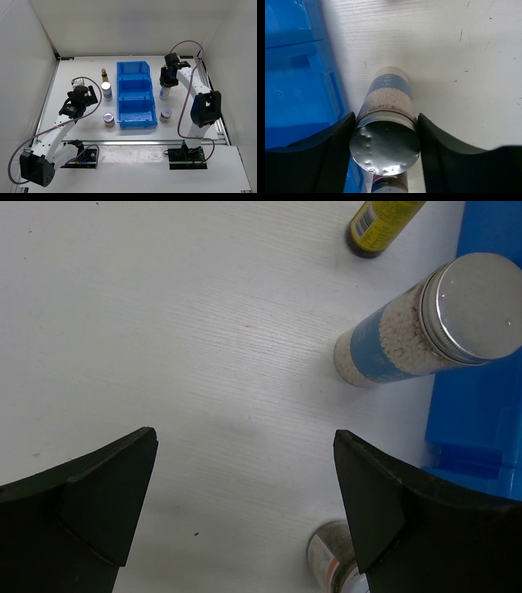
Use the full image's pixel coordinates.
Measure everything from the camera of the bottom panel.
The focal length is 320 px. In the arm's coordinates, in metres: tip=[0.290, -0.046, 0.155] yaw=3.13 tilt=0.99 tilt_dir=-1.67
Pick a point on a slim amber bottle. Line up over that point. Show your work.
Slim amber bottle: at (379, 221)
Spot straight below the gripper: (227, 434)
Error right in the picture ≈ 0.121 m
Error up in the picture ≈ 0.176 m
Picture right, in the arm's axes = (cos(yaw), sin(yaw)) = (cos(3.13), sin(3.13)) = (-1.000, 0.012)
Picture up, in the arm's axes = (-sin(yaw), cos(yaw)) = (-0.012, -1.000)
Move = error right * picture right + error up * picture up = 0.121 * (-1.000, 0.012) + 0.176 * (-0.012, -1.000) = (-0.123, -0.175) m
Goal = tip + move = (0.290, -0.046) + (-0.123, -0.175) = (0.167, -0.221) m
Distance to move = sqrt((-0.123)^2 + (-0.175)^2) = 0.214 m
Already lined up (within 0.02 m)? 0.214 >= 0.02, so no
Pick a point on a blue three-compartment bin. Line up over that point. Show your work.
Blue three-compartment bin: at (481, 406)
Spot straight below the gripper: (227, 434)
Error right in the picture ≈ 0.190 m
Error up in the picture ≈ 0.022 m
Picture right, in the arm's axes = (cos(yaw), sin(yaw)) = (cos(3.13), sin(3.13)) = (-1.000, 0.012)
Picture up, in the arm's axes = (-sin(yaw), cos(yaw)) = (-0.012, -1.000)
Move = error right * picture right + error up * picture up = 0.190 * (-1.000, 0.012) + 0.022 * (-0.012, -1.000) = (-0.190, -0.020) m
Goal = tip + move = (0.290, -0.046) + (-0.190, -0.020) = (0.100, -0.066) m
Distance to move = sqrt((-0.190)^2 + (-0.020)^2) = 0.191 m
Already lined up (within 0.02 m)? 0.191 >= 0.02, so no
